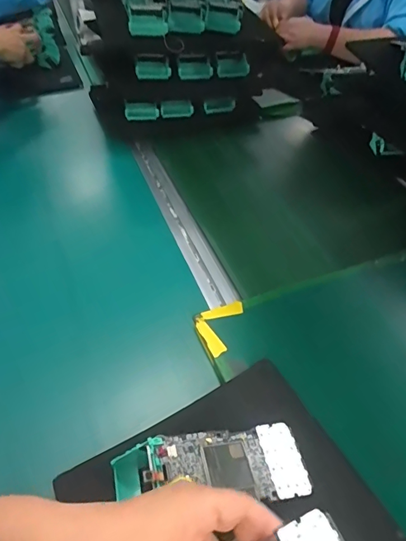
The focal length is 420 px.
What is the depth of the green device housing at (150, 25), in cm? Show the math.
Edge pixels: (128, 25), (167, 25)
Physical span ≈ 7.3 cm
Span in pixels = 167 − 128 = 39 px
Depth = focal length × physical span ÷ span in pixels = 420 × 7.3 ÷ 39 = 78.6 cm
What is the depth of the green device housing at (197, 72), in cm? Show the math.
Edge pixels: (177, 71), (213, 70)
Physical span ≈ 7.2 cm
Span in pixels = √((213 − 177)² + (71 − 70)²) = 36 px
Depth = focal length × physical span ÷ span in pixels = 420 × 7.2 ÷ 36 = 84.0 cm
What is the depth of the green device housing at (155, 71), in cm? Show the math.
Edge pixels: (135, 69), (171, 70)
Physical span ≈ 7.3 cm
Span in pixels = √((171 − 135)² + (70 − 69)²) = 36 px
Depth = focal length × physical span ÷ span in pixels = 420 × 7.3 ÷ 36 = 85.2 cm
